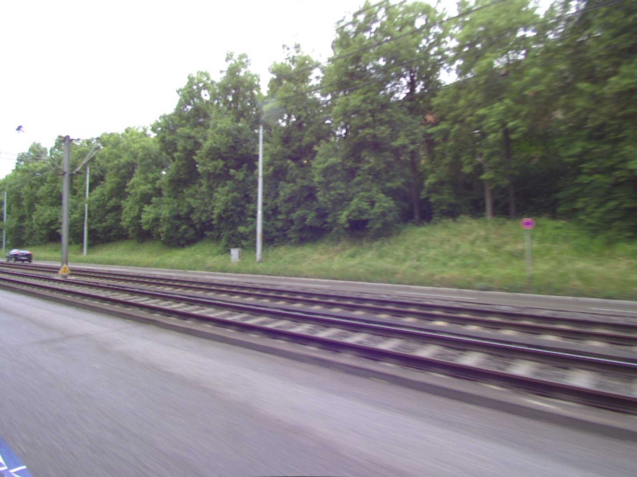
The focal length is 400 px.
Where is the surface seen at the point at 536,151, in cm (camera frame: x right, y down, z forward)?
(1836, -712, 3435)

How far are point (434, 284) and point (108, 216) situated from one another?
141ft

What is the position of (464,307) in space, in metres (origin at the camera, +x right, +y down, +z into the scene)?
(3.80, 1.74, 10.51)

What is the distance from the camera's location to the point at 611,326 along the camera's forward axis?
7996mm

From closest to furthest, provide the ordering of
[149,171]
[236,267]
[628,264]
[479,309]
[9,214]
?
1. [479,309]
2. [628,264]
3. [236,267]
4. [149,171]
5. [9,214]

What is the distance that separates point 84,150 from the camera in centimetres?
5242

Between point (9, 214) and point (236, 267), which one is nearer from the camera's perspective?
point (236, 267)

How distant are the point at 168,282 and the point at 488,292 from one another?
14.0m

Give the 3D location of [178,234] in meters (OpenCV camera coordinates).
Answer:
(-13.23, -0.38, 37.08)

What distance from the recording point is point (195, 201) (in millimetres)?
34655

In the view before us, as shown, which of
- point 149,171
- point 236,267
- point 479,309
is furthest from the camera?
point 149,171

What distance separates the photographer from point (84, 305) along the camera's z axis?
947 centimetres

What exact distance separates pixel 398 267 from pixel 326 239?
328 inches

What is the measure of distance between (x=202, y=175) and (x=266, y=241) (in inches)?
525

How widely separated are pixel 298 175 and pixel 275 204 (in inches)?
114

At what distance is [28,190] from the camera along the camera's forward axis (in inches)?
2501

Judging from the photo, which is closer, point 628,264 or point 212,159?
point 628,264

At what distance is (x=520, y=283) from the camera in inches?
659

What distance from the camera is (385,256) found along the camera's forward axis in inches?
900

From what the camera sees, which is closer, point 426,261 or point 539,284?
point 539,284

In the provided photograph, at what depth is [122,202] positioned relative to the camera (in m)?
42.7

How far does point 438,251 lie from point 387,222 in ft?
15.3

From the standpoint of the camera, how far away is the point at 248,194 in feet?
107
